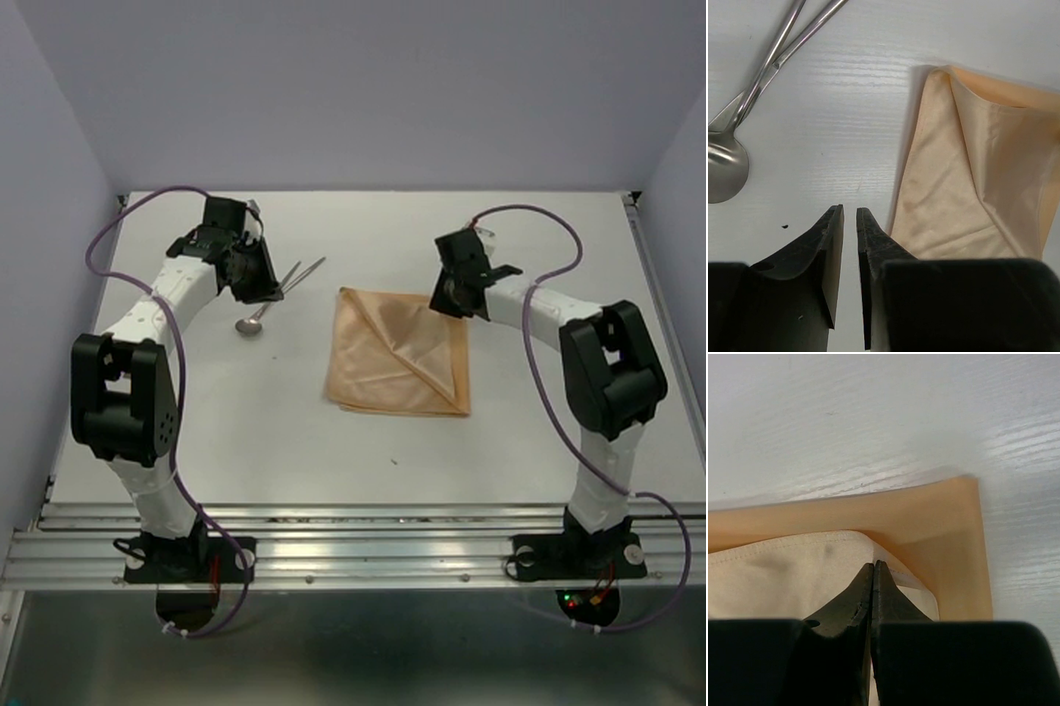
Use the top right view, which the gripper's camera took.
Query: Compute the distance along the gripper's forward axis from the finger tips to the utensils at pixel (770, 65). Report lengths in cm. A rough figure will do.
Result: Roughly 11cm ahead of the tips.
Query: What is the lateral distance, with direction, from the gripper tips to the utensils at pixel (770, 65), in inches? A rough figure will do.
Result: It's 2in left.
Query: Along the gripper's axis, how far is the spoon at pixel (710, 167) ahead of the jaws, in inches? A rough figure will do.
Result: That'd be 2in.
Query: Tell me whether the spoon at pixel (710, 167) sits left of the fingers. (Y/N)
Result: Y
